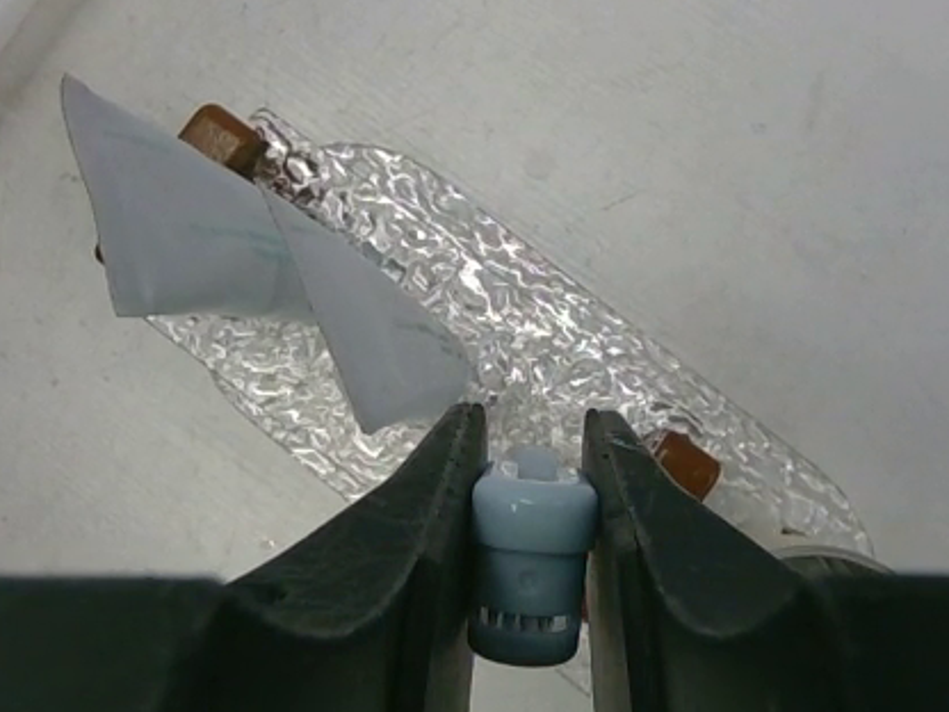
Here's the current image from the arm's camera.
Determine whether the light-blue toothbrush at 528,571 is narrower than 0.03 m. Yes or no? Yes
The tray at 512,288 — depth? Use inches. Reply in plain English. Looking through the camera, the tray at 512,288 is about 13 in away.
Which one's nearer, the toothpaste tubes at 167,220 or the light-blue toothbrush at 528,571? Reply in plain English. Looking at the toothpaste tubes at 167,220 and the light-blue toothbrush at 528,571, the camera sits closer to the light-blue toothbrush.
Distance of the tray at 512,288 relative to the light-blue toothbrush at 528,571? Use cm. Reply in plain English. The Euclidean distance from the light-blue toothbrush at 528,571 to the tray at 512,288 measures 24 cm.
